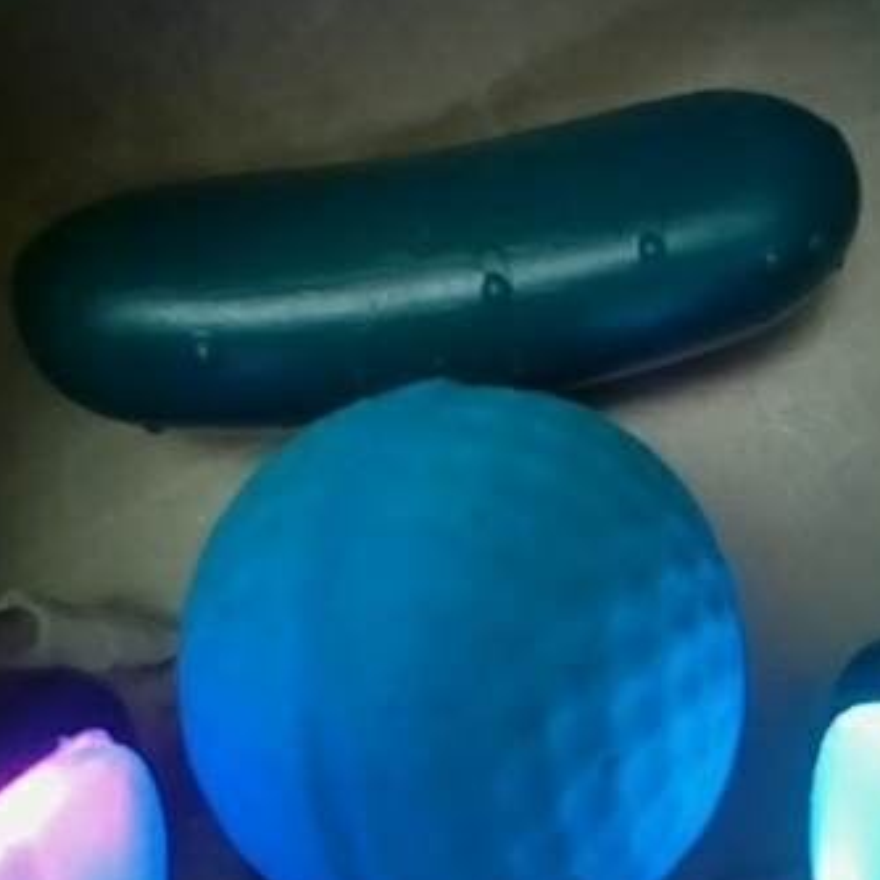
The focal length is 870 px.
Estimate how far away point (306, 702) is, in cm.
5.9
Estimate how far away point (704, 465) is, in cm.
8.4
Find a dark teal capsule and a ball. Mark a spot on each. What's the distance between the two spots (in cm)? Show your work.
Dark teal capsule: at (443, 259), depth ≈ 7.2 cm
Ball: at (462, 678), depth ≈ 5.8 cm
Offset in the image plane ≈ 3.0 cm
Depth offset = 7.2 - 5.8 = 1.4 cm
Total distance = √(offset in the image plane² + depth offset²) = √(3.0² + 1.4²) = 3.3 cm
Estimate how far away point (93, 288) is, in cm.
7.5
